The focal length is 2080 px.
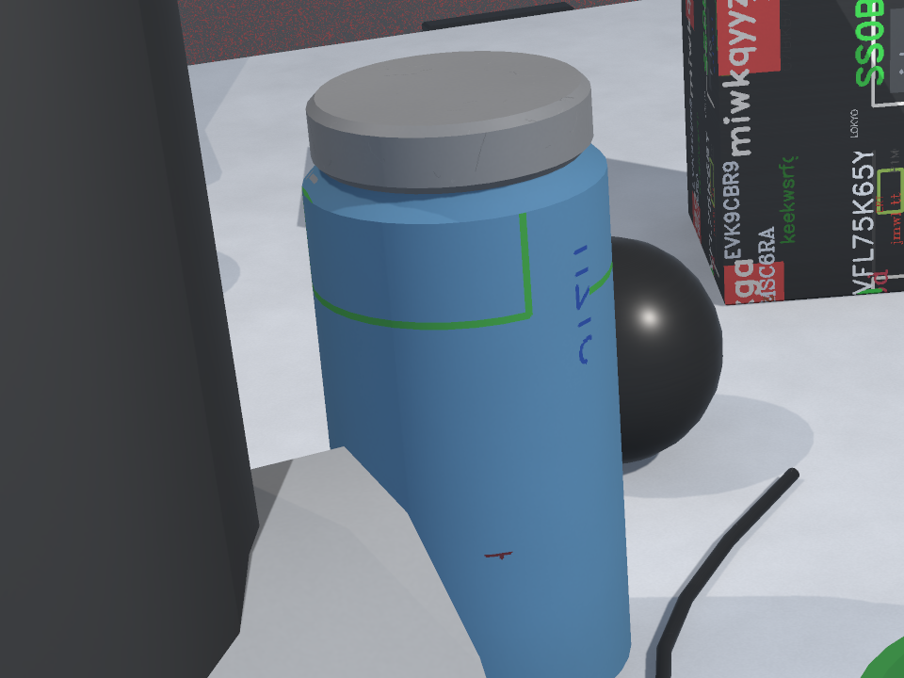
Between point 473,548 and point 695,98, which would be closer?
point 473,548

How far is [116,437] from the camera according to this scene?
0.758ft

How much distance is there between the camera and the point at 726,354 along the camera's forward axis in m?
0.69

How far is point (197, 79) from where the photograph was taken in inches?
41.86

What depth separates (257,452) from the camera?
0.64 metres

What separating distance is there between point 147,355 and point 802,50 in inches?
19.27

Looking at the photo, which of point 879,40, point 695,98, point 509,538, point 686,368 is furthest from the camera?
point 695,98

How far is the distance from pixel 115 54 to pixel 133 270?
0.94 inches

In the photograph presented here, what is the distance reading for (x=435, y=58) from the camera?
482 mm

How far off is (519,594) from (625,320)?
0.13 m

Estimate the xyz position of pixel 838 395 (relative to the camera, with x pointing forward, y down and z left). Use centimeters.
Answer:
(64.9, 1.8, -12.1)

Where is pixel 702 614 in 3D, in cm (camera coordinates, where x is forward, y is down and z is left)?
(53.2, 7.0, -6.4)

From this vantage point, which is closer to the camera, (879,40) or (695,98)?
(879,40)

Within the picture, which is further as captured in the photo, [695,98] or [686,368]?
[695,98]

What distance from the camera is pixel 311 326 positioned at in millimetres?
737

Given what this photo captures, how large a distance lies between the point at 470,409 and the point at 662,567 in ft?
0.41

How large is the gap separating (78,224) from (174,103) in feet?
0.08

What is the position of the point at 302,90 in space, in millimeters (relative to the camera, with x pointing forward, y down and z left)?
(1028, -123, 74)

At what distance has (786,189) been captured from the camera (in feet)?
2.33

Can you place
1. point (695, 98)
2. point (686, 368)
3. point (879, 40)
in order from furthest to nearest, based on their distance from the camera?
point (695, 98) → point (879, 40) → point (686, 368)

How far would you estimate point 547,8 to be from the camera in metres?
3.09

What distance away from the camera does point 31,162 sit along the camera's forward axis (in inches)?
8.61

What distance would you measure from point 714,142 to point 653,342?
15.9 cm
